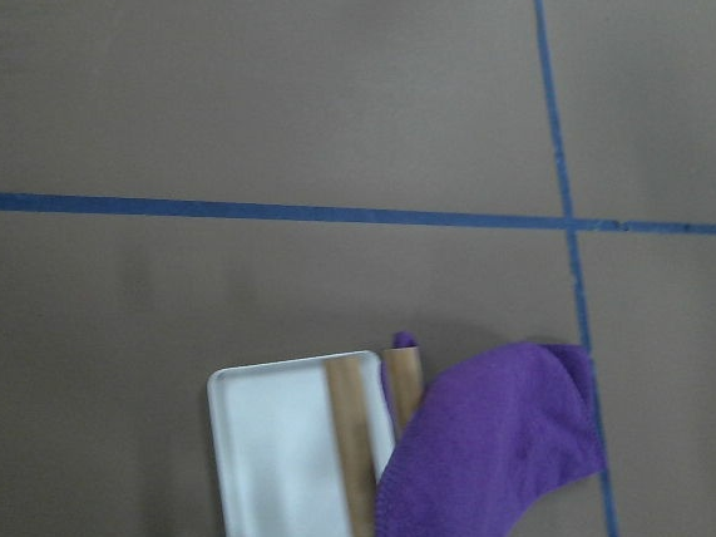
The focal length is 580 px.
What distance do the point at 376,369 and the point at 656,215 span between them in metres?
0.231

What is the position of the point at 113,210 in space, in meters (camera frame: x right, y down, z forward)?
(-0.129, -0.031, 0.306)

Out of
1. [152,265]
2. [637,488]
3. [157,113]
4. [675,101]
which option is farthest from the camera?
[675,101]

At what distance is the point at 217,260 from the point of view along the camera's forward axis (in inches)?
12.37

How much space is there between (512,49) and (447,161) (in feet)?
0.336

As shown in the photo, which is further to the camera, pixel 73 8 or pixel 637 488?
pixel 637 488

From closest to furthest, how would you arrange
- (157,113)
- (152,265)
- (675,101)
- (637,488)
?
(152,265)
(157,113)
(637,488)
(675,101)

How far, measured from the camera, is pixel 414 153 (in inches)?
14.33

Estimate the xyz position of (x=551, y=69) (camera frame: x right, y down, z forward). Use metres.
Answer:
(0.133, -0.137, 0.410)

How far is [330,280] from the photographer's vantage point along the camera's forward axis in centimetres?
32.8

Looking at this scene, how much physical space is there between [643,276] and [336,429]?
0.233 m

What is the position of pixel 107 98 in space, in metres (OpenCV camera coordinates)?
(-0.137, -0.093, 0.319)

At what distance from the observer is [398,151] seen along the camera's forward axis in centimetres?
36.1

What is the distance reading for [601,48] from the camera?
427 millimetres

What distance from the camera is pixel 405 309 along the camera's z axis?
1.106 feet

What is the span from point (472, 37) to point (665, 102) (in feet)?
0.507

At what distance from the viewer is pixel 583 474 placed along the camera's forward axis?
34.9 centimetres

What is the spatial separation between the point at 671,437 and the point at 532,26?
29.1 cm

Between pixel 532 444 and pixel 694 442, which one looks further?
pixel 694 442

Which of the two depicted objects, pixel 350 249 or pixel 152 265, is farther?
pixel 350 249

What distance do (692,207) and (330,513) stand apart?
1.066 feet

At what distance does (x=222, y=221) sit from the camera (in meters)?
0.320

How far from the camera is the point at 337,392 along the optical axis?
31.5 centimetres
